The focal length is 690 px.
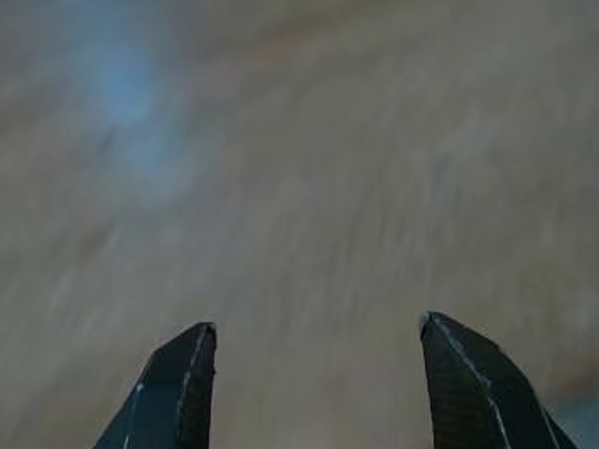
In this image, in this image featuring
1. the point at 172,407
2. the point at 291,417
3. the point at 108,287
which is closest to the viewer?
the point at 172,407

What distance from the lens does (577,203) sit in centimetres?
22.7

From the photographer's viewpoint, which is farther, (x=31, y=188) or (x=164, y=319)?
(x=31, y=188)

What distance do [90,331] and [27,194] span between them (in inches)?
3.58

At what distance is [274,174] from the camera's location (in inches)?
10.41

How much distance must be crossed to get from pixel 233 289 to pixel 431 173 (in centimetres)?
8.5

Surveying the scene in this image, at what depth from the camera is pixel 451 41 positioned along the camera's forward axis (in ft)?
1.079

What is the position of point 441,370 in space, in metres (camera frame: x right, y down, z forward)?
(0.020, 0.021, 0.100)

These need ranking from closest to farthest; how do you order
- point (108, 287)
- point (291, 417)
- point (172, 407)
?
point (172, 407) → point (291, 417) → point (108, 287)

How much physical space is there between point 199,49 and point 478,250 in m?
0.202

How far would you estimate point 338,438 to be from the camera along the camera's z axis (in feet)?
0.561

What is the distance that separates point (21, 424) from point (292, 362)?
0.076 m

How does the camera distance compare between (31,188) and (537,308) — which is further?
(31,188)

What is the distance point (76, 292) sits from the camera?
8.91 inches

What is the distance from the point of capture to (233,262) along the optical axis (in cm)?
22.8

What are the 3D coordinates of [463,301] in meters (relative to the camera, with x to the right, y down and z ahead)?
(0.046, 0.022, 0.200)

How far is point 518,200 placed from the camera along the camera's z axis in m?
0.233

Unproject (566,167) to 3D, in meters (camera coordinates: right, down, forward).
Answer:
(0.090, -0.019, 0.242)

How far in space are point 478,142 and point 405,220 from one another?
50 millimetres

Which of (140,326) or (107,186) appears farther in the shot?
(107,186)

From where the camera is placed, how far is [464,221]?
0.748 feet

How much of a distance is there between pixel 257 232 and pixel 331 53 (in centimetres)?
13.3

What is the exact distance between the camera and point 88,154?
0.291 meters
